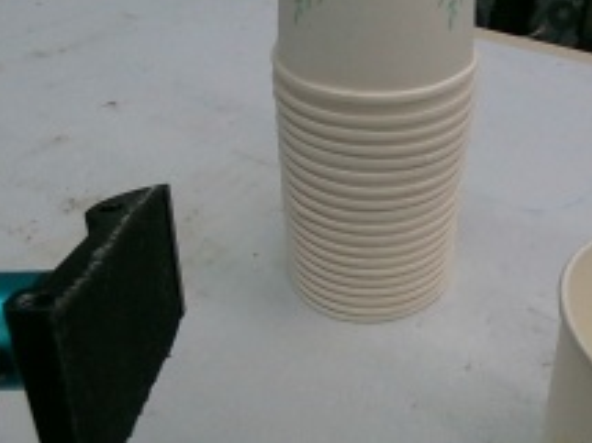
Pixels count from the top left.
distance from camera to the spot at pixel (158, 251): 0.104 metres
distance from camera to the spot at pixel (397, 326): 0.240 metres
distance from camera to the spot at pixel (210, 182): 0.333 metres
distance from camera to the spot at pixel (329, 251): 0.227 metres
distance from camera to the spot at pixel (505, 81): 0.415 metres
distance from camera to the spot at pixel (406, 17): 0.173 metres
